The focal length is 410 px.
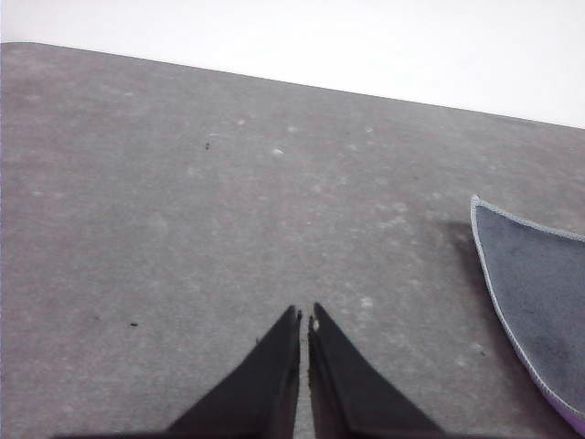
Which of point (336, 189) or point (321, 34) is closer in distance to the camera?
point (336, 189)

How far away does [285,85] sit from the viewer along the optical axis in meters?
0.689

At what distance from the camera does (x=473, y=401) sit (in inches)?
9.53

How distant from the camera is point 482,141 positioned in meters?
0.623

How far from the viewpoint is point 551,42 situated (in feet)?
2.213

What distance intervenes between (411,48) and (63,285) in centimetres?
61.2

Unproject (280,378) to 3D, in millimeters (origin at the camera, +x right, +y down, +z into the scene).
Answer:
(-5, 32, 84)

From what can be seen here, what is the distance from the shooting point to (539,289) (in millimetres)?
342

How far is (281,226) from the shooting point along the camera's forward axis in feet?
1.170

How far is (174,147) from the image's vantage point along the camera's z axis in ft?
1.438

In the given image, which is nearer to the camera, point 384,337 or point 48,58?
point 384,337

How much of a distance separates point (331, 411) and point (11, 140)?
43.7 cm

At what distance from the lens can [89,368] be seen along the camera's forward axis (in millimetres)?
219

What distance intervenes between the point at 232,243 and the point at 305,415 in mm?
147

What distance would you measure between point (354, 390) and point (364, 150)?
46.2 centimetres

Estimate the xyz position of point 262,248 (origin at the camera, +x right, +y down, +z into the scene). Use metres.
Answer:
(-0.033, 0.023, 0.326)

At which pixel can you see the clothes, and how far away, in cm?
[535, 293], 33.6 cm

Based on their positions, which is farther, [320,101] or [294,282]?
[320,101]
